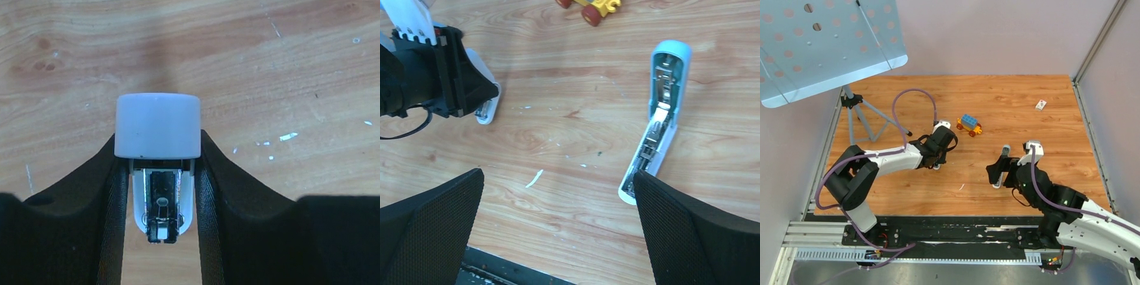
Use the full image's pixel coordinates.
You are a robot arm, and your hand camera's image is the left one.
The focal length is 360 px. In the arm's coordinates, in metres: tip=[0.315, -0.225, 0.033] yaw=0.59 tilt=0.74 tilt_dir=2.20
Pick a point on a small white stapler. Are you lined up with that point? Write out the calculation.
Small white stapler: pixel (158, 125)
Spot straight below the gripper: (163, 135)
Gap right in the image ~ 0.000 m
Gap up in the image ~ 0.014 m
Image right, in the arm's axes = (cos(yaw), sin(yaw)) = (cos(0.59), sin(0.59)) = (0.831, 0.556)
Image up, in the arm's axes = (-sin(yaw), cos(yaw)) = (-0.556, 0.831)
Move = gap right * image right + gap up * image up = 0.000 * (0.831, 0.556) + 0.014 * (-0.556, 0.831) = (-0.008, 0.012) m
Goal = tip + move = (0.315, -0.225) + (-0.008, 0.012) = (0.307, -0.213) m
Length of the move = sqrt((-0.008)**2 + 0.012**2) = 0.014 m
Lined up (within 0.02 m)? 0.014 < 0.02, so yes
